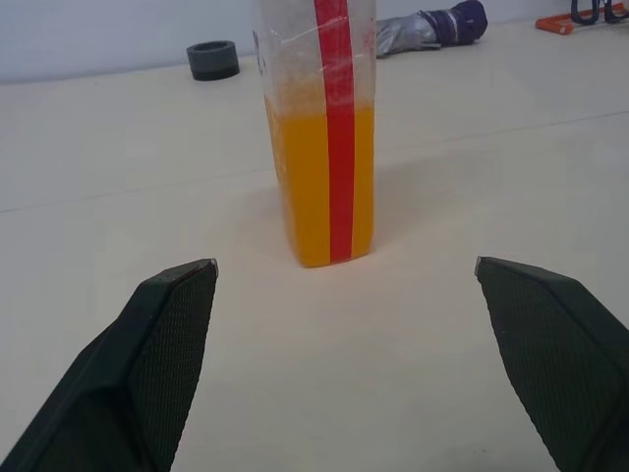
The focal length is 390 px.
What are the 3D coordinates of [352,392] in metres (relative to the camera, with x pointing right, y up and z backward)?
(0.013, -0.059, -0.147)

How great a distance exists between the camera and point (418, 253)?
0.686 ft

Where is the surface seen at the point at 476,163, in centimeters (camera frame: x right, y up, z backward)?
(11.2, 5.3, -27.5)

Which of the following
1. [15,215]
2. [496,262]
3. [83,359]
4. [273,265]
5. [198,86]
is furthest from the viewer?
[198,86]

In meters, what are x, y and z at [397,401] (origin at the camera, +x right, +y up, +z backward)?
(0.029, -0.060, -0.142)

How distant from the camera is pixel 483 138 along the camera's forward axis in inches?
12.09

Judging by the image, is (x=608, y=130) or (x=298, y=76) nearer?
(x=298, y=76)

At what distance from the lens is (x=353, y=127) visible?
0.166 meters

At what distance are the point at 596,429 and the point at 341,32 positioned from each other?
142mm

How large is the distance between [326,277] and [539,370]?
130 millimetres

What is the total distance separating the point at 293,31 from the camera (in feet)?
0.470

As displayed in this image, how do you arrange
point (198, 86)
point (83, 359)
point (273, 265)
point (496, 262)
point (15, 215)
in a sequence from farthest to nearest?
point (198, 86)
point (15, 215)
point (273, 265)
point (496, 262)
point (83, 359)

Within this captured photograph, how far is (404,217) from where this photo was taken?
234 millimetres

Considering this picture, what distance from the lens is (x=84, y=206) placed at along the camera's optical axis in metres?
0.273

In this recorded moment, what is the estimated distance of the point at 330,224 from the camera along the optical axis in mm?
192

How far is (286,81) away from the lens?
152mm

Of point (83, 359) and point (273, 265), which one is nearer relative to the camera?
point (83, 359)

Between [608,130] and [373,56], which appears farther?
[608,130]

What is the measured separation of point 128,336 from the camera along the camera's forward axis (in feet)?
0.209

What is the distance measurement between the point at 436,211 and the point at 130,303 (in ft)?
0.646

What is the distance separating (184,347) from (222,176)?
22.8 cm

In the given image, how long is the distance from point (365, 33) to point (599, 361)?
135 mm

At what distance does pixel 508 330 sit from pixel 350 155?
10.7 centimetres
